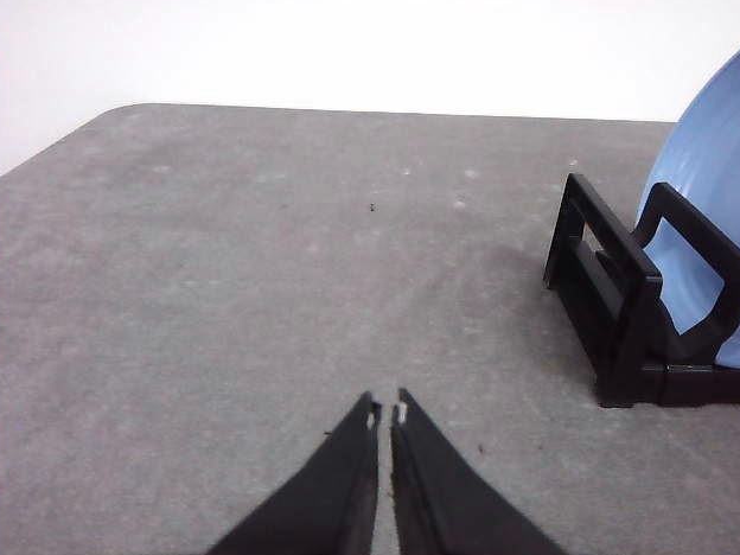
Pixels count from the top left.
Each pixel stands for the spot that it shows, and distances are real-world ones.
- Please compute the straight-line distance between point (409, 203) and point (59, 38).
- 517 mm
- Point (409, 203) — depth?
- 478 mm
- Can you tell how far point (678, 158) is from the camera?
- 352 mm
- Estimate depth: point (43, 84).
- 709 mm
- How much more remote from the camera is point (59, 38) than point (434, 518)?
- 603 mm
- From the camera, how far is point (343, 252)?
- 407 mm
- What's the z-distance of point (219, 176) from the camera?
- 524 mm
